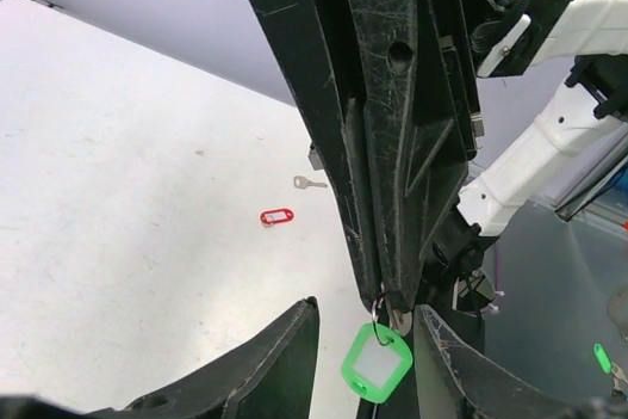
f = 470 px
<question>Does the green fob at pixel <374, 367> measure less than 0.4 inches from side to side? Return a boolean.</question>
<answer>False</answer>
<question>Tell which is farther away: the green fob at pixel <374, 367> or the silver key at pixel <300, 182>.</question>
<answer>The silver key</answer>
